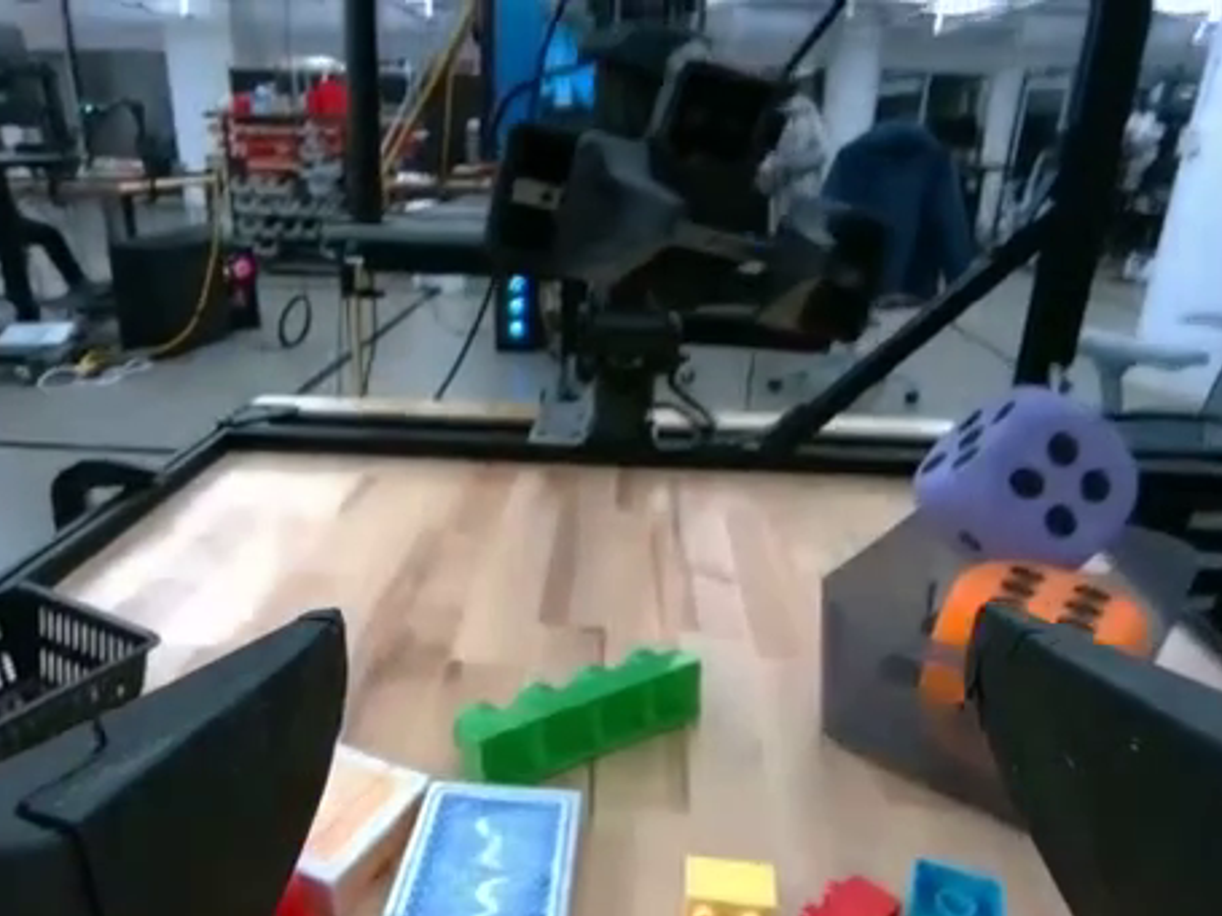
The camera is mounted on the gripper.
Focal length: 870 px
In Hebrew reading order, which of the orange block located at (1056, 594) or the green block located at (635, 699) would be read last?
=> the green block
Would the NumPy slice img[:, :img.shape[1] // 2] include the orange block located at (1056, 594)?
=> no
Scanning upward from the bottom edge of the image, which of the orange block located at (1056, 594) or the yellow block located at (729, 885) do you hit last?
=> the orange block
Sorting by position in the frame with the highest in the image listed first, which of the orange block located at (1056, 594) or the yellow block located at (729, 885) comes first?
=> the orange block
